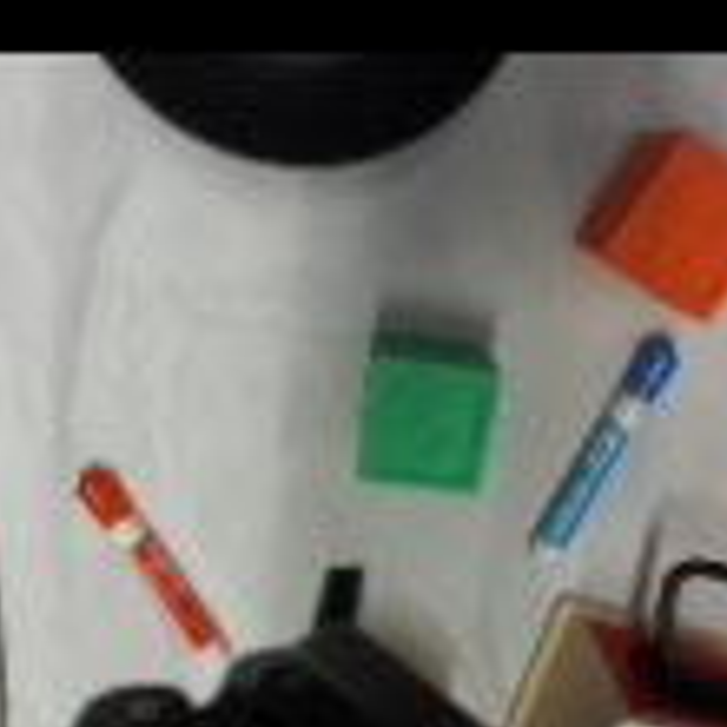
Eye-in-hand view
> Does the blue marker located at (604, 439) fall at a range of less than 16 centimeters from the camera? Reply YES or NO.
NO
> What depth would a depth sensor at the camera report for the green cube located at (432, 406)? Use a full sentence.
The z-distance from the camera to the green cube located at (432, 406) is 34.0 centimeters.
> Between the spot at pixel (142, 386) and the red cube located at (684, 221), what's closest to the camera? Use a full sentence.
Looking at the spot at pixel (142, 386) and the red cube located at (684, 221), what sits nearer the lens is the red cube located at (684, 221).
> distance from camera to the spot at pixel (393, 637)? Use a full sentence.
The camera's distance to the spot at pixel (393, 637) comes out to 41.6 centimeters.
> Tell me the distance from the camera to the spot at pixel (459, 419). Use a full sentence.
The depth of the spot at pixel (459, 419) is 34.1 centimeters.
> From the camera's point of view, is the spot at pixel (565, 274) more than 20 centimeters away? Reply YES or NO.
YES
